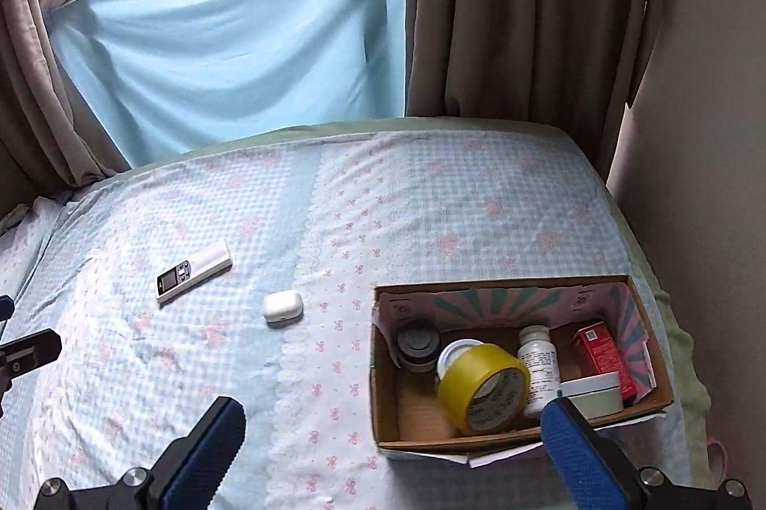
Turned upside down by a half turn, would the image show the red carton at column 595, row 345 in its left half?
yes
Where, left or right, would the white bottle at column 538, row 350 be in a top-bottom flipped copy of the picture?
right
